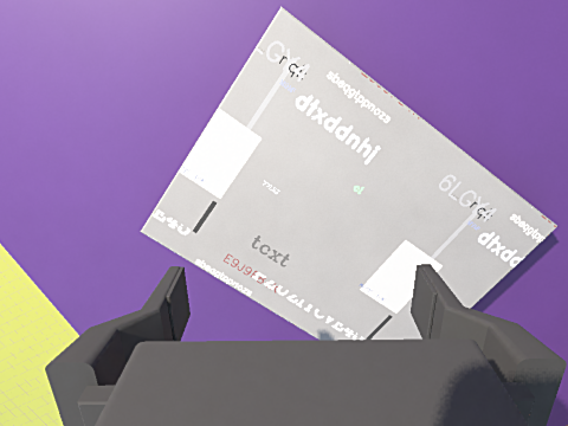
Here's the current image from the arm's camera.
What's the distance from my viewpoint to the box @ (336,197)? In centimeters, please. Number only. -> 23.1
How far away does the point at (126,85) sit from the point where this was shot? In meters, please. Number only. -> 0.232
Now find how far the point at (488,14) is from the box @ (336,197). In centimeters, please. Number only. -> 12.8
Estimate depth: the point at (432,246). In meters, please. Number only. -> 0.241
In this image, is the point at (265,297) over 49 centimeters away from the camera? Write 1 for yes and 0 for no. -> 0
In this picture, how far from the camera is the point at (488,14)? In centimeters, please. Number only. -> 21.2
